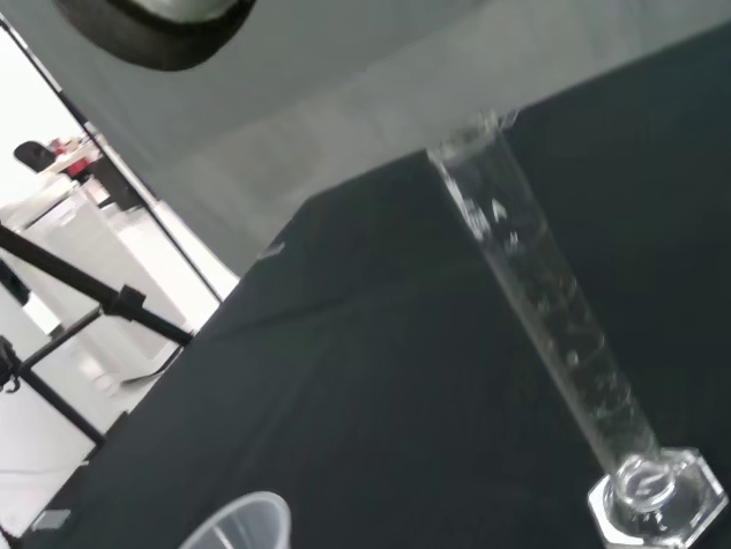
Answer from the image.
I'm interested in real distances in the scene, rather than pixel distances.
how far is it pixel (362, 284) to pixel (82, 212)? About 235.1 centimetres apart.
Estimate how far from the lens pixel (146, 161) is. It's roughly 127.1 centimetres from the lens.
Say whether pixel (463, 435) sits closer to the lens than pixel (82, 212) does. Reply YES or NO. YES
